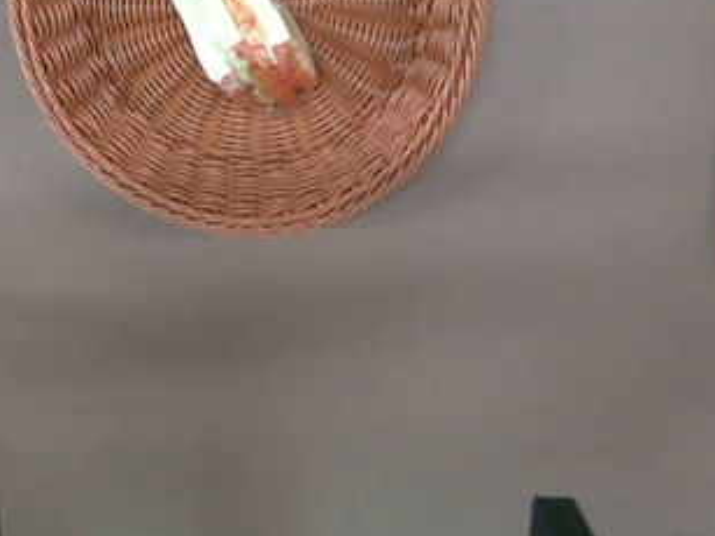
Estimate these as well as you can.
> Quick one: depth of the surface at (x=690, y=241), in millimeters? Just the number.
640
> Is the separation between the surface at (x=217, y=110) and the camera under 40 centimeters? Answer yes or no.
No
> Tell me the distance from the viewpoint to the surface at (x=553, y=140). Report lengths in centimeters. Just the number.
61.8
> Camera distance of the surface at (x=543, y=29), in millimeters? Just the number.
593
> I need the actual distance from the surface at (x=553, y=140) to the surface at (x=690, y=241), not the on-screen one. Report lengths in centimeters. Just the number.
12.4
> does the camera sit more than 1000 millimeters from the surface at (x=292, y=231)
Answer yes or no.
No
